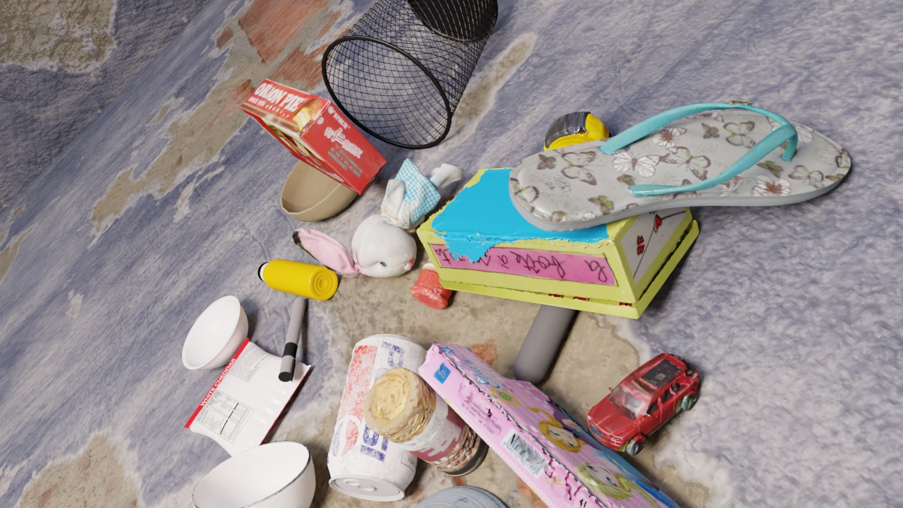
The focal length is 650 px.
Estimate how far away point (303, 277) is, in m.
0.835
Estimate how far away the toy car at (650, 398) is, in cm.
46.5
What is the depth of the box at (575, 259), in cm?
58.1
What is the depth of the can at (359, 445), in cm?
59.6
